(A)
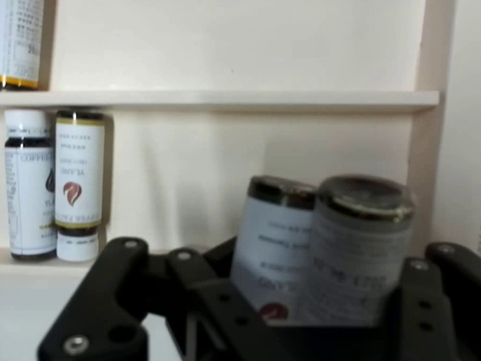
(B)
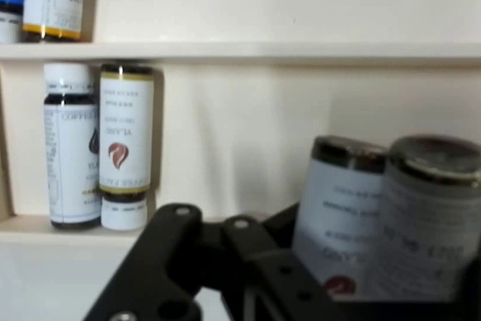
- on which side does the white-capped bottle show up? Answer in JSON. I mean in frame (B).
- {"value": "left"}
